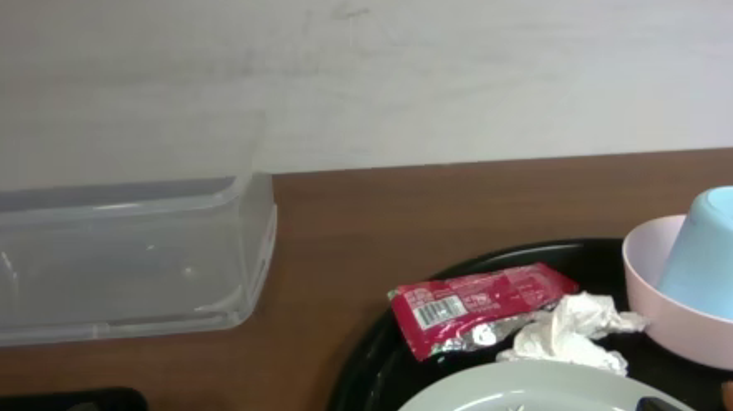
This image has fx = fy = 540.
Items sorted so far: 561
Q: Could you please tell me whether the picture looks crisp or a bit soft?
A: The picture looks a bit soft, with fine details slightly blurred.
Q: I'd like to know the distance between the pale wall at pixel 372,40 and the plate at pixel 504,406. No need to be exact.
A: roughly 40 cm
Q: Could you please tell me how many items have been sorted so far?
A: So far, 561 items have been sorted.
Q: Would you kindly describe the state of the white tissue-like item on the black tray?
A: Crumpled up
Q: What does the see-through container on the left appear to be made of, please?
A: Clear plastic
